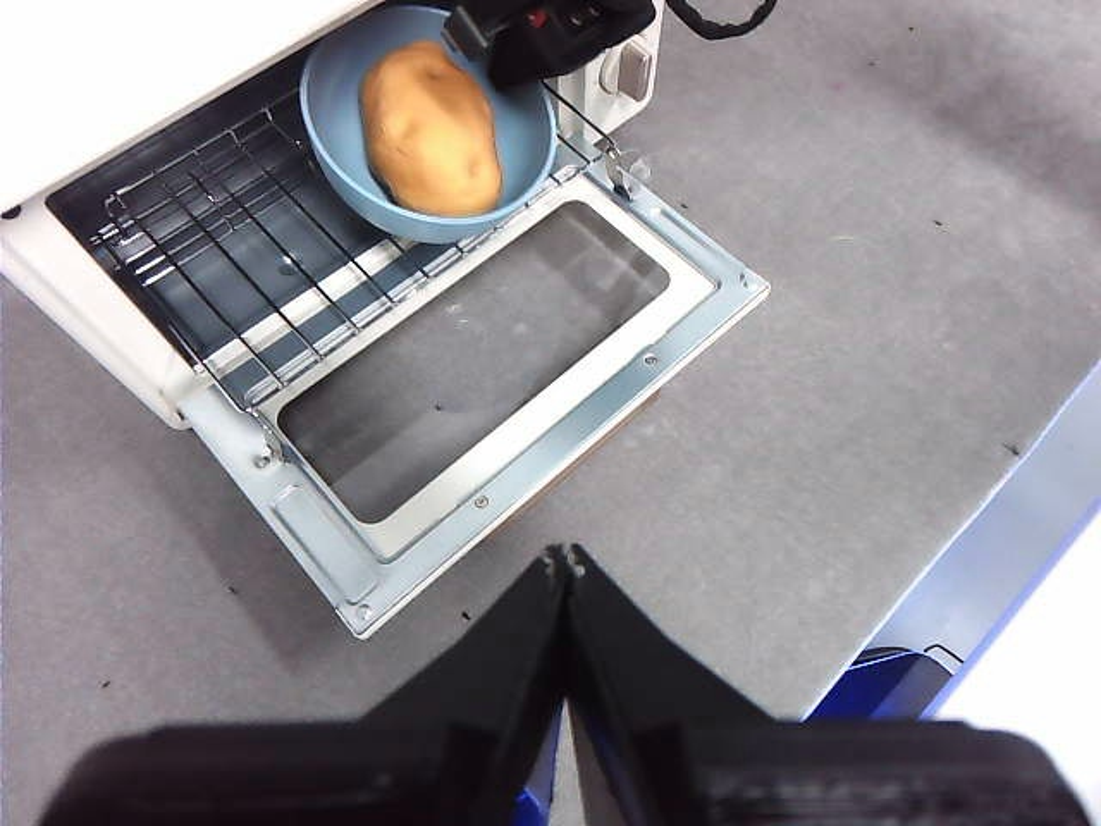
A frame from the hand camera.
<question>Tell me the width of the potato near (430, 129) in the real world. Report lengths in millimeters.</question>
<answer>67 mm</answer>
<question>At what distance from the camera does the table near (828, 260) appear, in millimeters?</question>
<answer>504 mm</answer>
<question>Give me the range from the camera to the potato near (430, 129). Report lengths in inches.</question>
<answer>15.3 in</answer>
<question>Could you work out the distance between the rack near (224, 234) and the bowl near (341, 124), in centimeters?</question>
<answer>12.3 cm</answer>
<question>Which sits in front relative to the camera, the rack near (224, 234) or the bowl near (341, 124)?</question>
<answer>the bowl</answer>
